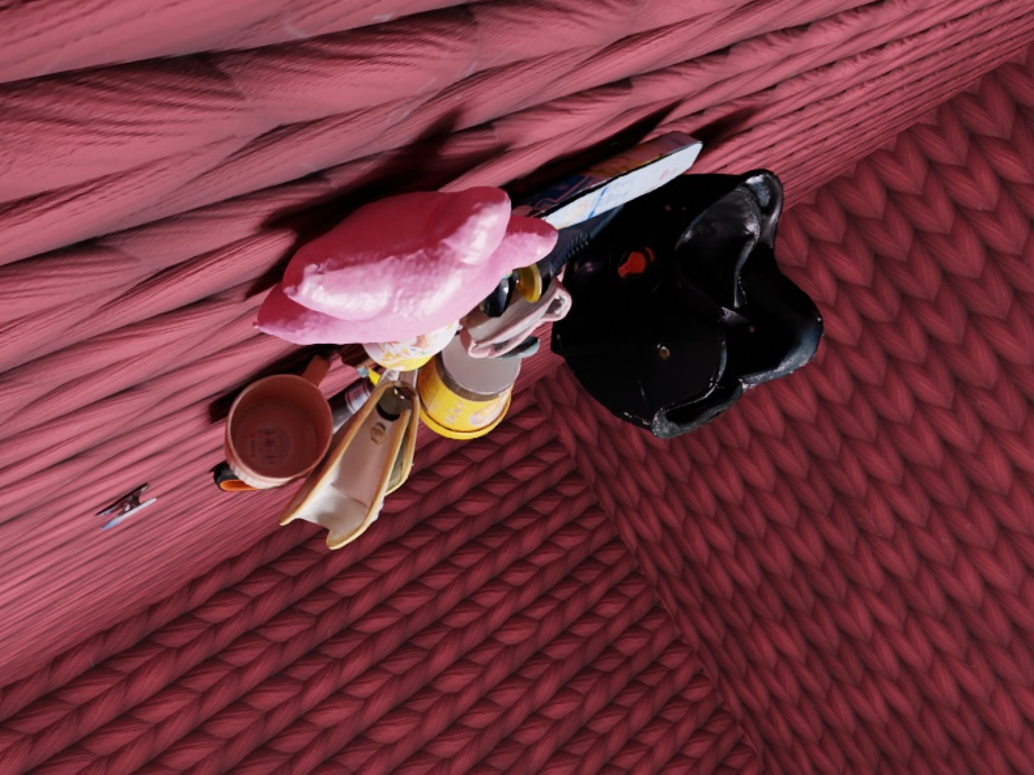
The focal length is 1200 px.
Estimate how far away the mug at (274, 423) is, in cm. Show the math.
Edge pixels: (328, 357), (222, 489)
Actual span ≈ 13.9 cm
Span in the image = √((328 - 222)² + (489 - 357)²) = 169 px
Distance = focal length × actual span / span in the image = 1200 × 13.9 / 169 = 98.7 cm
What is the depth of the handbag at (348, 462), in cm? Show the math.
Edge pixels: (413, 372), (310, 523)
Actual span ≈ 15.3 cm
Span in the image = √((413 - 310)² + (523 - 372)²) = 183 px
Distance = focal length × actual span / span in the image = 1200 × 15.3 / 183 = 100.3 cm
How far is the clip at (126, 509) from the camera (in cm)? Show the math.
Edge pixels: (103, 529), (157, 497)
Actual span ≈ 5.8 cm
Span in the image = √((157 - 103)² + (529 - 497)²) = 63 px
Distance = focal length × actual span / span in the image = 1200 × 5.8 / 63 = 110.5 cm
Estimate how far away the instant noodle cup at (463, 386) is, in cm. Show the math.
Edge pixels: (458, 334), (425, 424)
Actual span ≈ 11.0 cm
Span in the image = √((458 - 425)² + (424 - 334)²) = 96 px
Distance = focal length × actual span / span in the image = 1200 × 11.0 / 96 = 137.5 cm
